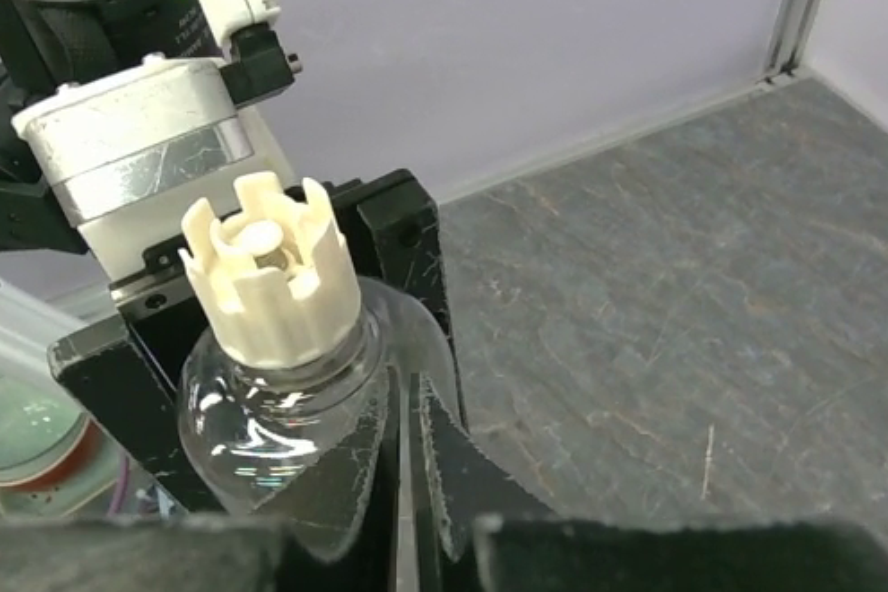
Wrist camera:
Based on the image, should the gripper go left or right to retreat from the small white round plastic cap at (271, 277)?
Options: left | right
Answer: right
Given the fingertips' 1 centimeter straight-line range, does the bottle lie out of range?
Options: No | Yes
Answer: Yes
